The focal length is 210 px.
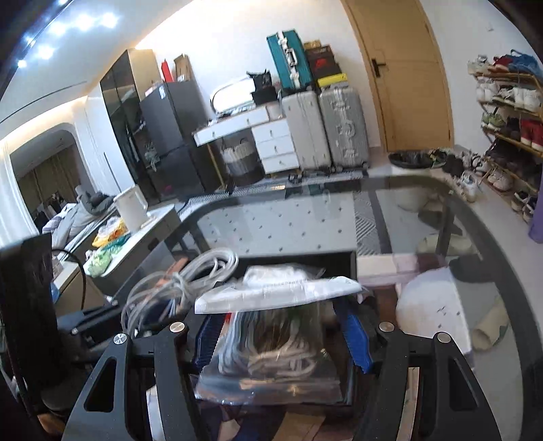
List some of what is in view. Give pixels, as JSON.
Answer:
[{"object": "silver packet", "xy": [278, 293]}, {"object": "clear bag", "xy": [272, 360]}]

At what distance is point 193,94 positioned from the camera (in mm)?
1886

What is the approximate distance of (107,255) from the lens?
71.4 centimetres

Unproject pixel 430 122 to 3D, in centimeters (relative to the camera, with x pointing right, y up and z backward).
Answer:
(160.0, 121.4, -157.6)

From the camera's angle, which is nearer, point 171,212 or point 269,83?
point 171,212

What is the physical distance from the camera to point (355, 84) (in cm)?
159.9

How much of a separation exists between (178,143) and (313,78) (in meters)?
1.52

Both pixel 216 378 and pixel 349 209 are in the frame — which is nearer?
pixel 216 378

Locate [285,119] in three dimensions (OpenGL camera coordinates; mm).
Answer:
(33, 1003, -1616)

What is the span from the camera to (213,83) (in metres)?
1.84

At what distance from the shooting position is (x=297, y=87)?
143.6 centimetres

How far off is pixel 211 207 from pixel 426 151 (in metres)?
2.27

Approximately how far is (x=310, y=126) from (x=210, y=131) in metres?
0.98

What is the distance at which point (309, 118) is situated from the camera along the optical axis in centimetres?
154.4

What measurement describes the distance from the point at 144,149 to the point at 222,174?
1216 mm

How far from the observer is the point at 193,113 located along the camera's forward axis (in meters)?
1.94

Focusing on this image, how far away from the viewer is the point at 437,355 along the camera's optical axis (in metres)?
0.05

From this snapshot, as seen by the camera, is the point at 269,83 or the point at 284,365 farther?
the point at 269,83
